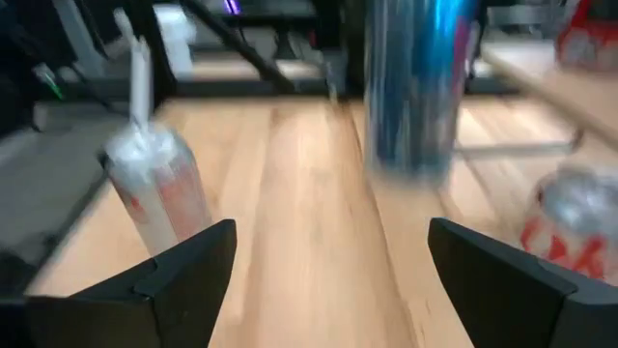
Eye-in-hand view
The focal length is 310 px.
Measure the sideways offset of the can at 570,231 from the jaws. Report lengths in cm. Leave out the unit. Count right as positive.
16.1
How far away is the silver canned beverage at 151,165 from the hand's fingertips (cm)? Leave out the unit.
17.6
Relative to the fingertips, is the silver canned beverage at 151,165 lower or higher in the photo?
higher
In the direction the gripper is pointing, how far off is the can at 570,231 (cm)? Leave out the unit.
8.2
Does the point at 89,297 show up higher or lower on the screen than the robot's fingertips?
lower
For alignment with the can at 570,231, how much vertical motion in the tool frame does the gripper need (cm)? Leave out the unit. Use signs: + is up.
-5.0
